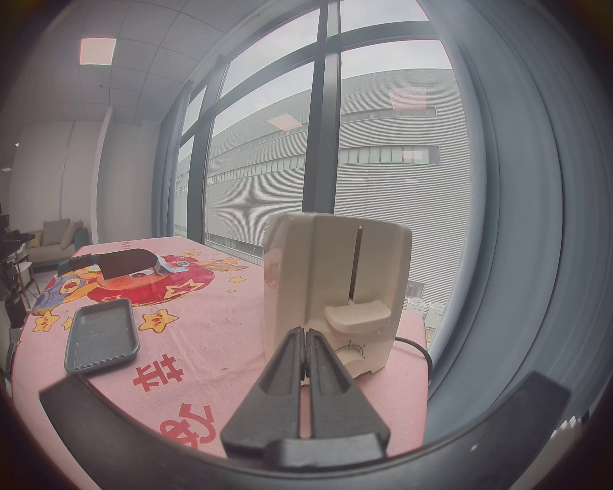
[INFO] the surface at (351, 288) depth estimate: 125mm
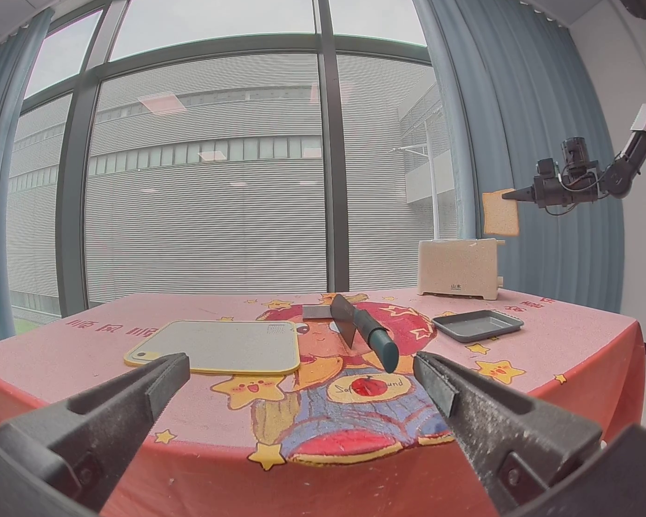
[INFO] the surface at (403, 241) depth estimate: 1160mm
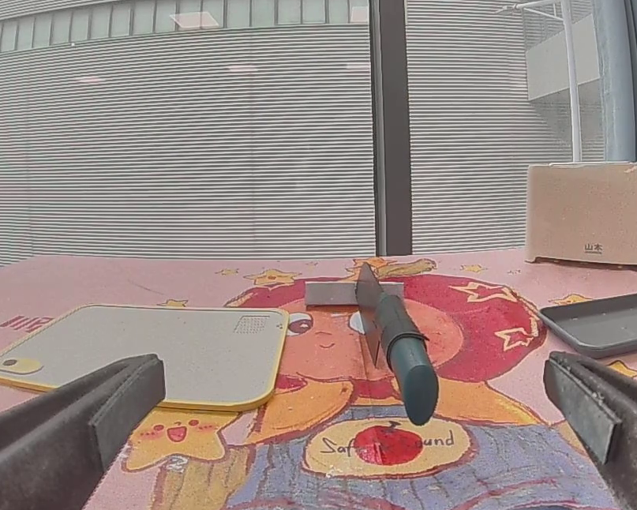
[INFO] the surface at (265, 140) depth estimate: 1084mm
